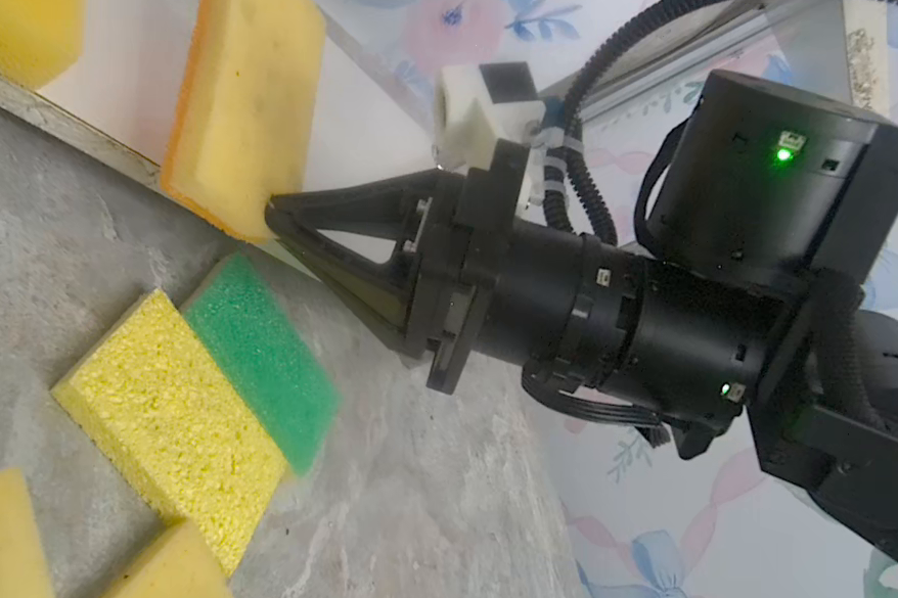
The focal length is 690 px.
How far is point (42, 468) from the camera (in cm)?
29.6
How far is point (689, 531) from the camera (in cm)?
76.2
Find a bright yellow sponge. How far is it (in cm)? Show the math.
Pixel: (146, 394)
Edges: (103, 339), (260, 517)
Span in the image = sqrt((260 - 103)^2 + (517 - 339)^2) = 237 px
Actual span ≈ 12.1 cm
Distance from the camera = focal length * actual span / span in the image = 690 * 12.1 / 237 = 35.2 cm
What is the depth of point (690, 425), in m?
0.280
